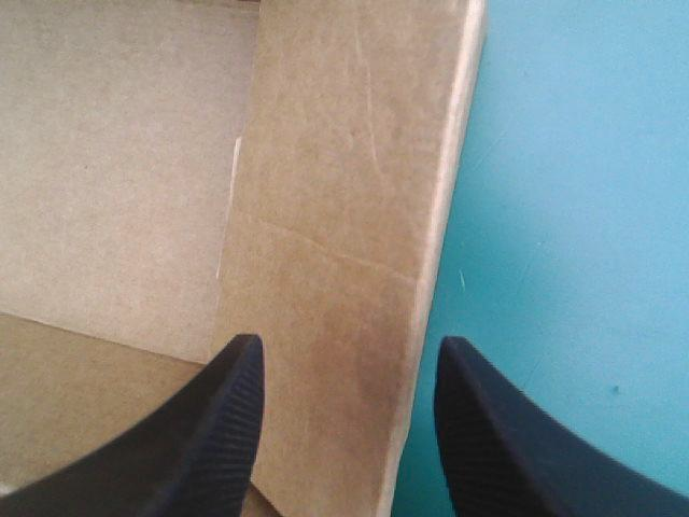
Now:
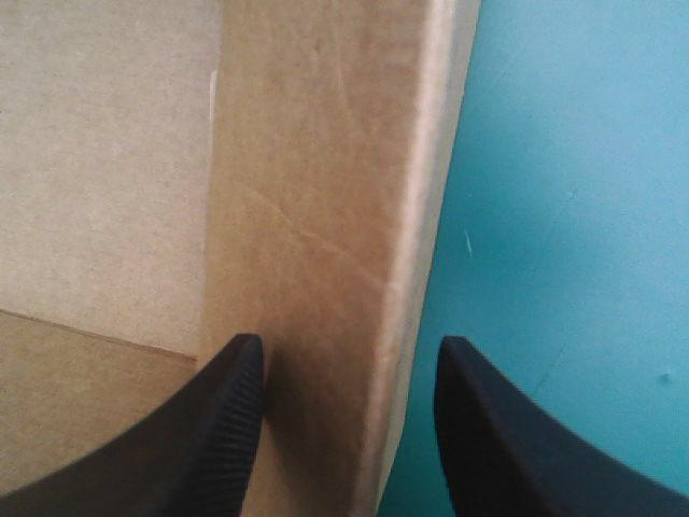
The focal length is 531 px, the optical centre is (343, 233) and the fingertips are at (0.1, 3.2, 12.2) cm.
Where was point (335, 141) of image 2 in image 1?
[369, 194]
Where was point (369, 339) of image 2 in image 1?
[404, 317]
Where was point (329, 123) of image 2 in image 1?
[364, 182]
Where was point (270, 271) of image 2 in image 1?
[303, 286]
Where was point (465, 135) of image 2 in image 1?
[459, 197]
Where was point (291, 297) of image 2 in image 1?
[326, 301]
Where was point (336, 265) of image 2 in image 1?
[372, 274]
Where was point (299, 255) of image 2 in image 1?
[335, 271]
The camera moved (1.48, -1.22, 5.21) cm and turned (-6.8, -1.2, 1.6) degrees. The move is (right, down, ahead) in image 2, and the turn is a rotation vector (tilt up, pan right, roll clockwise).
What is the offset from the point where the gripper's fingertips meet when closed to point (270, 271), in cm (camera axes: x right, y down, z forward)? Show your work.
Same point in image 1: (303, 286)
Lens distortion: small
Without the rotation = (303, 286) rotated by (6.8, 1.2, -1.6) degrees = (315, 224)
Disparity in y = 224 - 271 = -47 px
Pixels from centre = 224 - 233 = -9 px
Depth = (focal length * move down - pixels from centre * move ahead) / disparity = (531 * (-1.22) - (-9) * 5.21) / (-47) = (-647.82 - (-46.89)) / (-47) = -600.93 / (-47) = 12.8 cm
Right of the camera = (x - centre x) * depth / focal length = (270 - 343) * 12.8 / 531 = -1.8 cm
Down from the camera = (y - centre y) * depth / focal length = (271 - 233) * 12.8 / 531 = 0.9 cm
From the fingertips = (right, down, depth) - fingertips = (-1.8, 0.9, 12.8) - (0.1, 3.2, 12.2) = (-1.9, -2.3, 0.6) cm
Between the fingers? no
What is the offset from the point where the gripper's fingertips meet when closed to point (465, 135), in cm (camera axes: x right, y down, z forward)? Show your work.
Same point in image 1: (459, 197)
Lens distortion: small
Without the rotation = (459, 197) rotated by (6.8, 1.2, -1.6) degrees = (471, 129)
Disparity in x = 471 - 465 = 6 px, too small to triangulate
Depth ~ 17.8 cm
Right of the camera = (x - centre x) * depth / focal length = (465 - 343) * 17.8 / 531 = 4.1 cm
Down from the camera = (y - centre y) * depth / focal length = (135 - 233) * 17.8 / 531 = -3.3 cm
From the fingertips = (right, down, depth) - fingertips = (4.1, -3.3, 17.8) - (0.1, 3.2, 12.2) = (4.0, -6.5, 5.6) cm
Between the fingers? no
